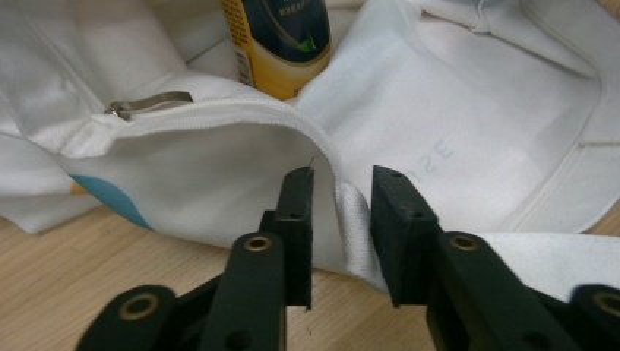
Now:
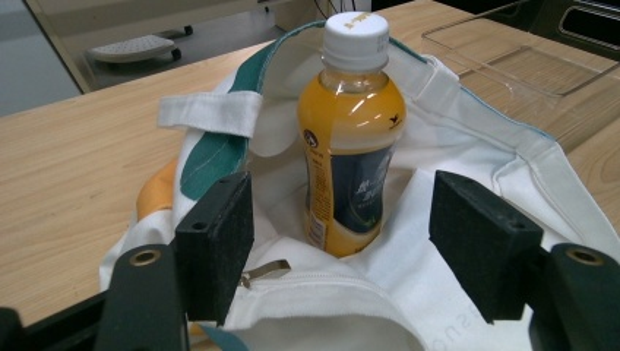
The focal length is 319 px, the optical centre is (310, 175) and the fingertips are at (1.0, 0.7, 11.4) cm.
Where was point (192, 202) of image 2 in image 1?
out of view
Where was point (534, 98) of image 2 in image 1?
out of view
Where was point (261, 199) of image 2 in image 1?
[184, 45]
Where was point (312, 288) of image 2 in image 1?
[201, 109]
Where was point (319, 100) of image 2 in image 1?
out of view
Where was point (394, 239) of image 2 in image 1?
[335, 63]
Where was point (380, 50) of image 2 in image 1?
out of view
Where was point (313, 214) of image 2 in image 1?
[233, 42]
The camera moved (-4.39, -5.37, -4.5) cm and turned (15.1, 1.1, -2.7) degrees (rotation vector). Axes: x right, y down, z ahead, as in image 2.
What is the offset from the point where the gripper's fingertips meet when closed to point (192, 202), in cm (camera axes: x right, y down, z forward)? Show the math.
Same point in image 1: out of view, so can't triangulate
Estimated depth ~ 16.0 cm
Right of the camera = (x - centre x) * depth / focal length = (192 - 310) * 16.0 / 319 = -5.9 cm
Down from the camera = (y - centre y) * depth / focal length = (202 - 175) * 16.0 / 319 = 1.4 cm
Offset = (right, down, depth) - fingertips = (-5.9, 1.4, 16.0) - (1.0, 0.7, 11.4) = (-6.9, 0.7, 4.6) cm
Would the fingertips close on that exact spot? no
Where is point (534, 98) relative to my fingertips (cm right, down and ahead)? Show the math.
Same point in image 1: out of view, so can't triangulate
Estimated depth ~ 27.3 cm
Right of the camera ~ 19.4 cm
Down from the camera ~ -6.7 cm
Offset = (right, down, depth) - fingertips = (19.4, -6.7, 27.3) - (1.0, 0.7, 11.4) = (18.4, -7.4, 15.9) cm
Would the fingertips close on that exact spot? no
